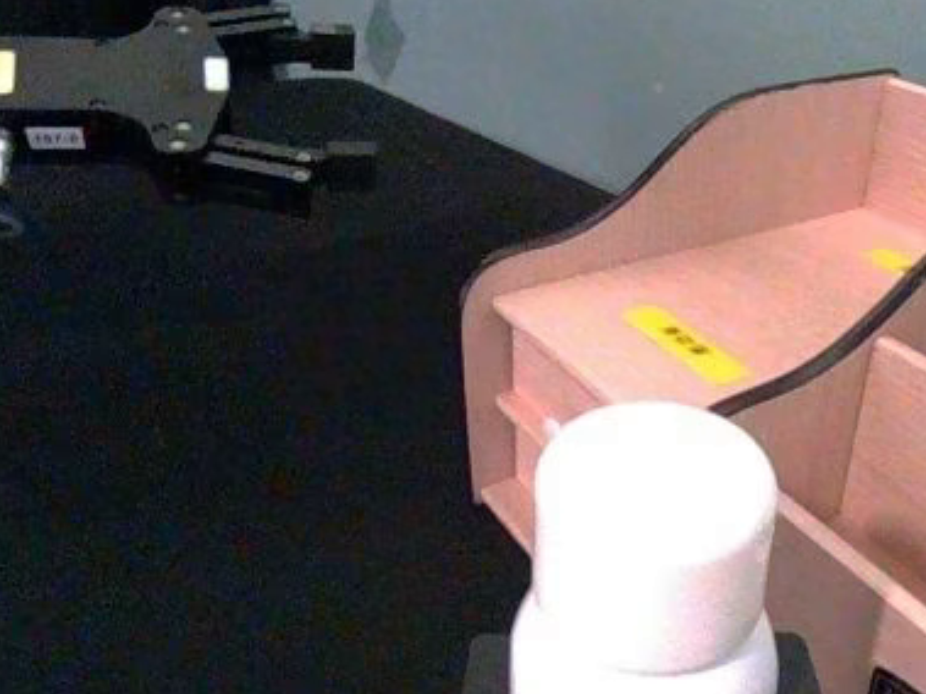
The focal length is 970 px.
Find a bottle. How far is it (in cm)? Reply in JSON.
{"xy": [643, 658], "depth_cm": 12.6}
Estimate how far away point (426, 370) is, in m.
0.442
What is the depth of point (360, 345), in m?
0.460
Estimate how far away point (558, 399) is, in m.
0.306
